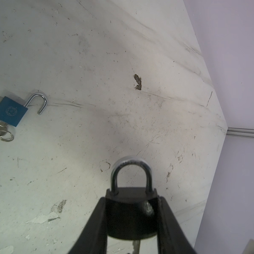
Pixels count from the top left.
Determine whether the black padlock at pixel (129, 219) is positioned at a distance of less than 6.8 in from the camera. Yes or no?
Yes

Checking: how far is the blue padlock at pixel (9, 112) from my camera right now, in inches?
6.6

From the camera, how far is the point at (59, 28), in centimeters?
19.9

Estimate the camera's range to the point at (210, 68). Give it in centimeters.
50.9

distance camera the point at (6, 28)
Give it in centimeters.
16.6

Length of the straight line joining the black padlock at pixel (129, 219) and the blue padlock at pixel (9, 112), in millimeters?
171

